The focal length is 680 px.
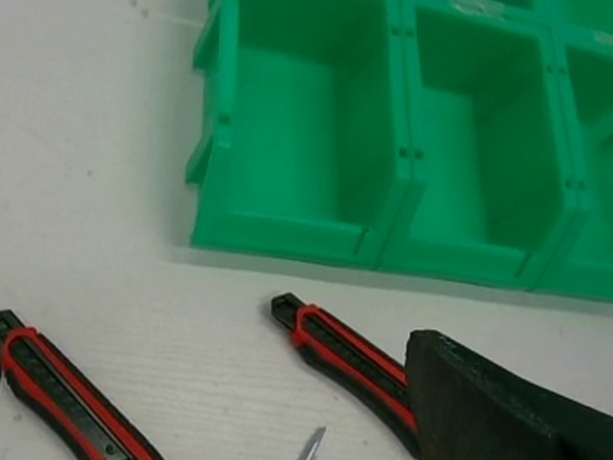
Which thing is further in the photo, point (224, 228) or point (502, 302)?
point (502, 302)

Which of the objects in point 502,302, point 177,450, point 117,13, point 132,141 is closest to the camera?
point 177,450

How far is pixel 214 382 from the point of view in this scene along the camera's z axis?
39.3cm

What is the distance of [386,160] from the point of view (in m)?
0.420

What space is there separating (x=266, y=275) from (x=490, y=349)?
16.8 centimetres

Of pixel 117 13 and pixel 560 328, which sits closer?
pixel 117 13

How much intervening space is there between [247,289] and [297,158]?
10.2 cm

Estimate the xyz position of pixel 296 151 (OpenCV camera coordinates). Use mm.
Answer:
(-8, -53, 472)

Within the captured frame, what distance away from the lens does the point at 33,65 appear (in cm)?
42.1

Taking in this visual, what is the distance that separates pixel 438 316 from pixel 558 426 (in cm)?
38.7

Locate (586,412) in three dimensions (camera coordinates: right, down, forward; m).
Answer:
(0.039, 0.026, 0.098)

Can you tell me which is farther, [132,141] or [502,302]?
[502,302]

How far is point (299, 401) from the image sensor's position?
16.14 inches

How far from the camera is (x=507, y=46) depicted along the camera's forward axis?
19.78 inches

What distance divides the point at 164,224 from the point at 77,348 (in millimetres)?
94

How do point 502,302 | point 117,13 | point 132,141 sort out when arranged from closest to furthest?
point 132,141 → point 117,13 → point 502,302

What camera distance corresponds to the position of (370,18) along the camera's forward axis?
0.465 m

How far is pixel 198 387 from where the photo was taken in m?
0.388

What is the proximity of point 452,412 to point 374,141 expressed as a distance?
0.328 metres

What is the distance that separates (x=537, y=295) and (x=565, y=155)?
0.357ft

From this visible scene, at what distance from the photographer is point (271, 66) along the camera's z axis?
48.9cm

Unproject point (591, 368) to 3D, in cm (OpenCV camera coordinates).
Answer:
(20.4, 10.1, 50.9)

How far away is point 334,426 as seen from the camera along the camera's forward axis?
0.414m
